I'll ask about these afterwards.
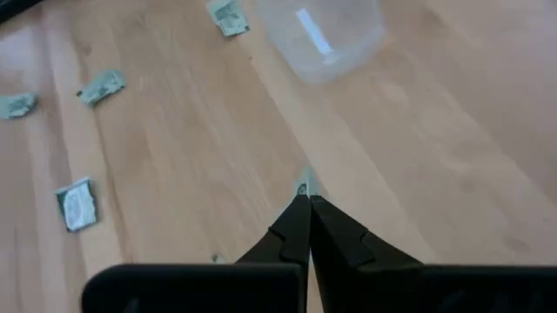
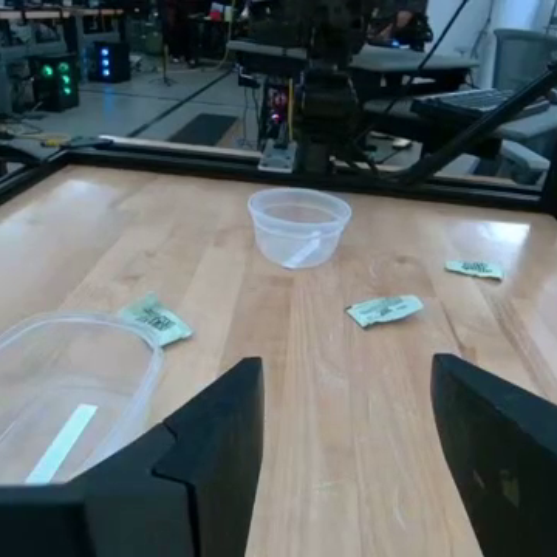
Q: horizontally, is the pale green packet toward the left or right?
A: Right.
